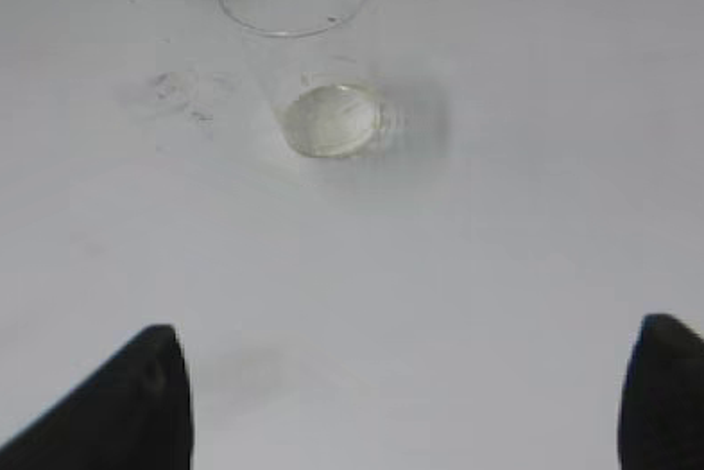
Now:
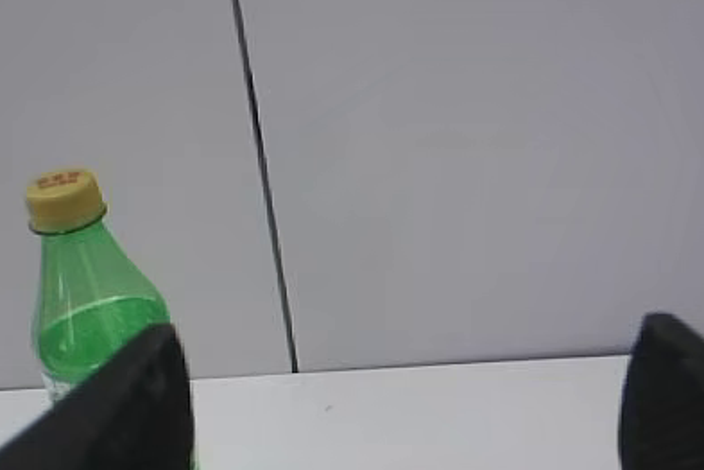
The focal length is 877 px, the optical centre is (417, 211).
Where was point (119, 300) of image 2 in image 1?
out of view
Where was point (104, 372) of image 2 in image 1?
on the gripper
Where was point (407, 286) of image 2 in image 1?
out of view
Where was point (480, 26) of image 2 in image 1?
out of view
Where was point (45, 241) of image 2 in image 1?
out of view
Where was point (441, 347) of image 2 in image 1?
out of view
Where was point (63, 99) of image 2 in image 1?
out of view
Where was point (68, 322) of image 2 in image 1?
out of view
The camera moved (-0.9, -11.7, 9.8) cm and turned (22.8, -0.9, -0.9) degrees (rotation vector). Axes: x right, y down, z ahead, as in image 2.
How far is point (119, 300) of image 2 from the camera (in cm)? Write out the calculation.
Same point in image 1: out of view, so can't triangulate
Estimated depth: about 36.4 cm
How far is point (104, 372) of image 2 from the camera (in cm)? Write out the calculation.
Same point in image 1: it moves with the camera, so can't triangulate
Estimated depth: about 10.1 cm
